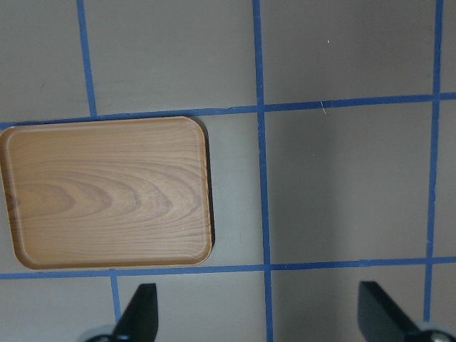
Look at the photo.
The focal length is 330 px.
Left or right: which way must the jaws travel to line up with the tray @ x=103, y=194?
[A] right
[B] left

[B]

What's the depth to the tray?
[A] 0.501m
[B] 0.809m
[C] 1.306m

[A]

